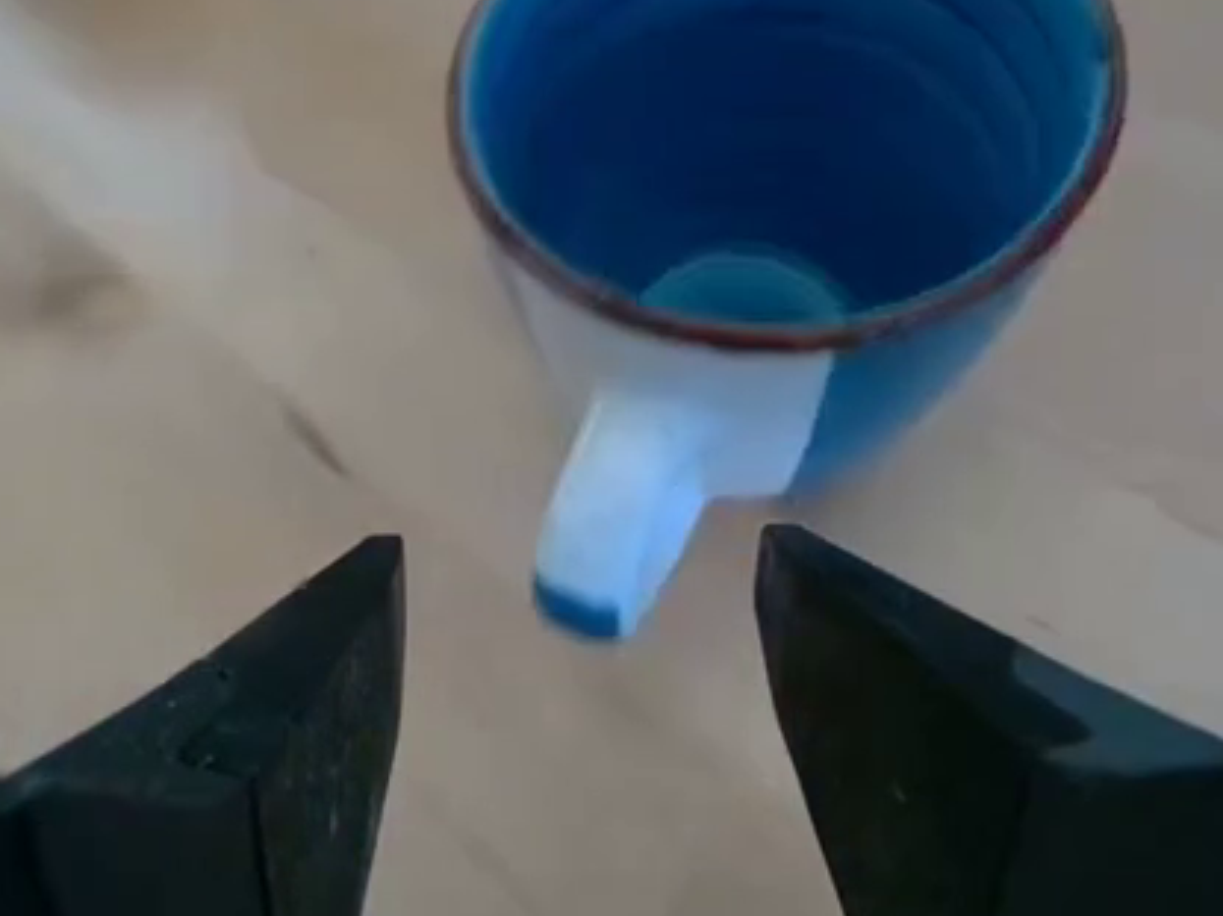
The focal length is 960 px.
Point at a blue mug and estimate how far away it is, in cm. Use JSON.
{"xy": [785, 78], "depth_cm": 17.5}
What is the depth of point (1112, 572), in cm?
19.0
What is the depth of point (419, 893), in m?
0.191
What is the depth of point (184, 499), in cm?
23.6
